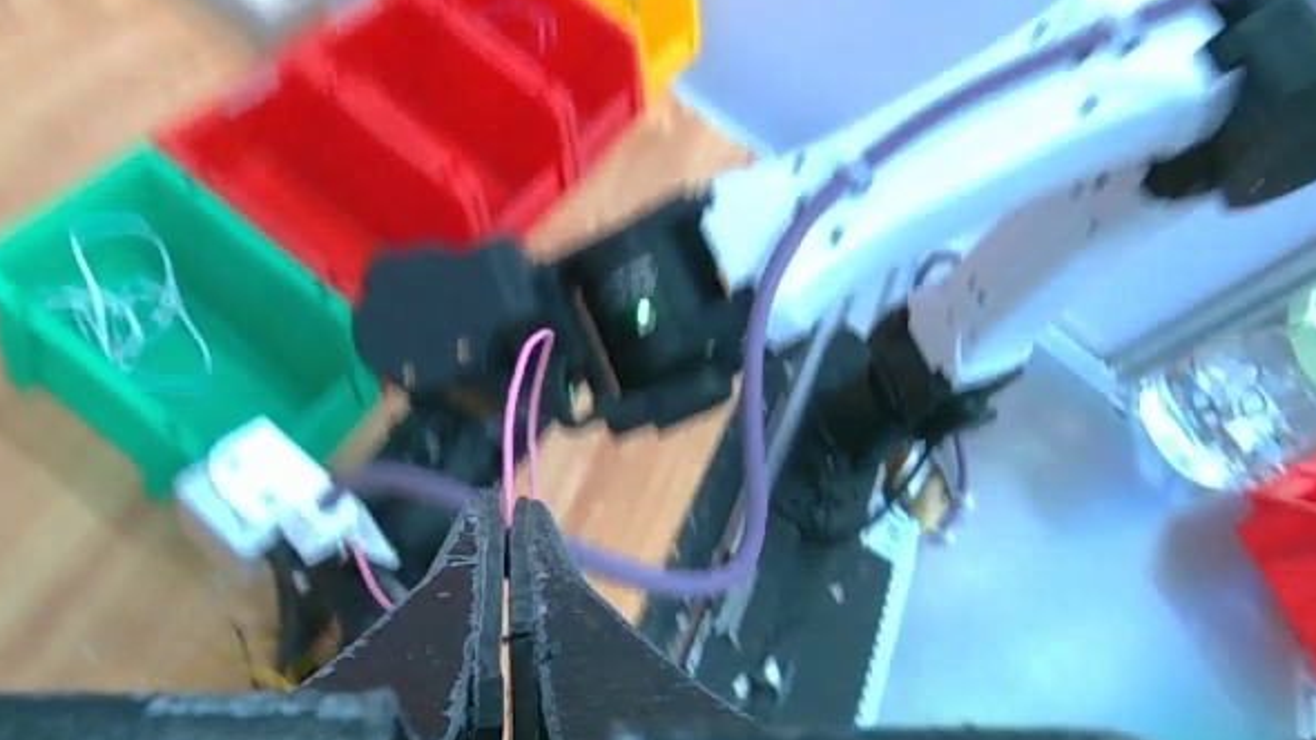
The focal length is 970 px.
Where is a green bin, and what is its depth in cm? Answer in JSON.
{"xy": [271, 315], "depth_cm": 53.5}
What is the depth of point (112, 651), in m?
0.46
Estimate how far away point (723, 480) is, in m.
0.66
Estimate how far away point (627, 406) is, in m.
0.40
